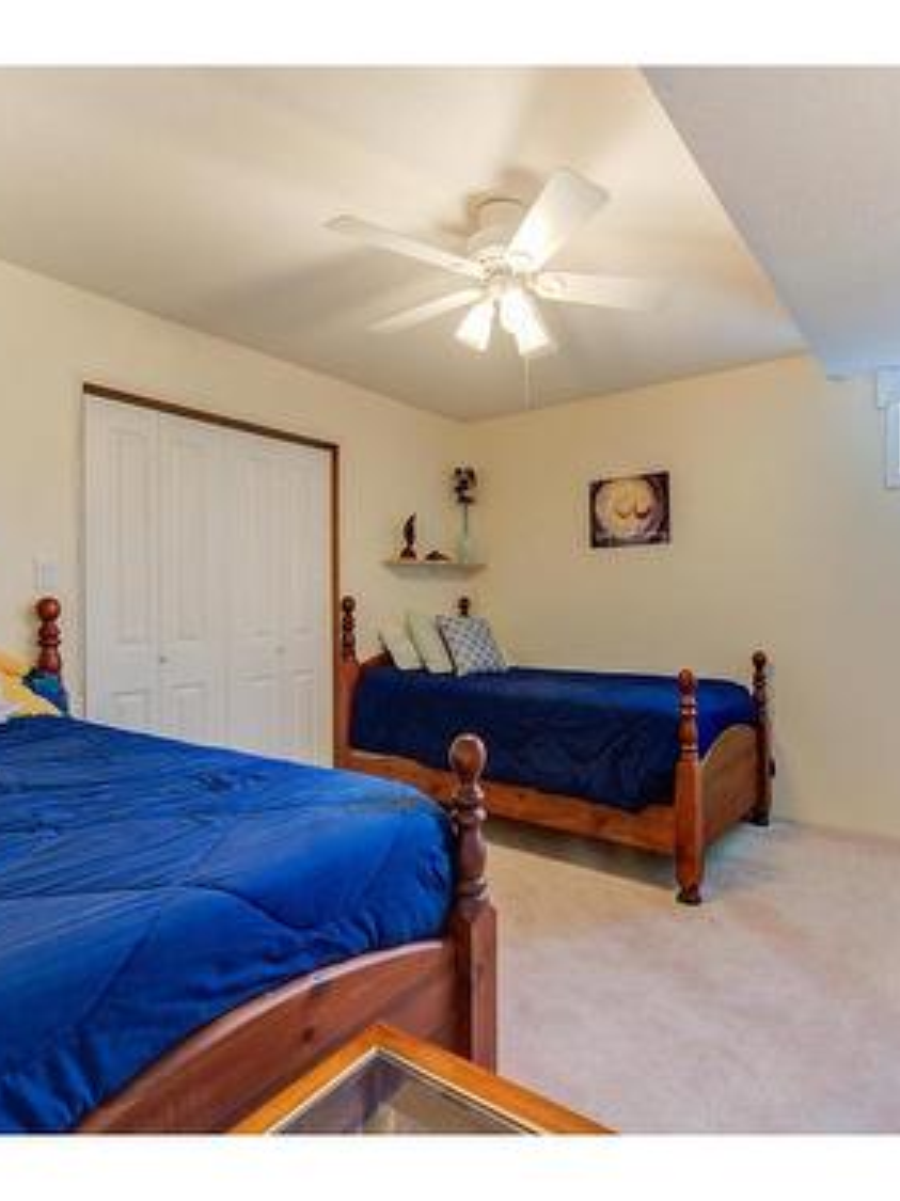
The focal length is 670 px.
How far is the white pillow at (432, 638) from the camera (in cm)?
378.5
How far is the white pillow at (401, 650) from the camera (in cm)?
377.7
